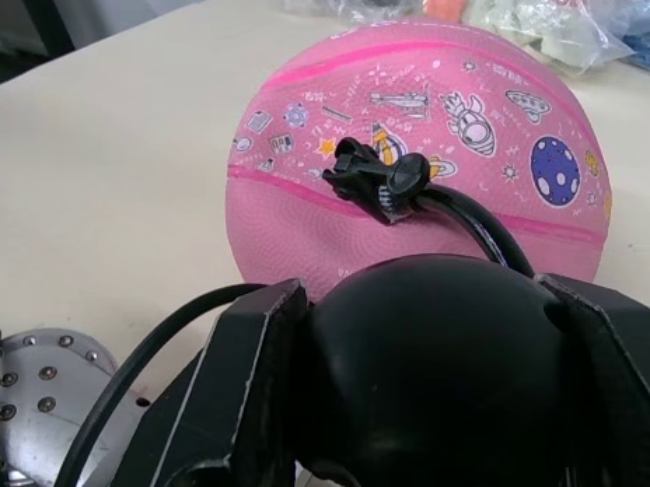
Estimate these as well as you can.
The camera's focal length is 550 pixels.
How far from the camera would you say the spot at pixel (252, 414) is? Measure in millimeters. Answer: 66 mm
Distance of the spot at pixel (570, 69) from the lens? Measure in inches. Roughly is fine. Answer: 20 in
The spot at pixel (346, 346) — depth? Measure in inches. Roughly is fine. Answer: 3 in
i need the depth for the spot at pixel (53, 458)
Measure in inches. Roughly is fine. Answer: 8 in
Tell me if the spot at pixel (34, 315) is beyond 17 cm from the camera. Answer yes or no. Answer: Yes
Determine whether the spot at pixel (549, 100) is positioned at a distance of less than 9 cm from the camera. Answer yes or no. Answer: No
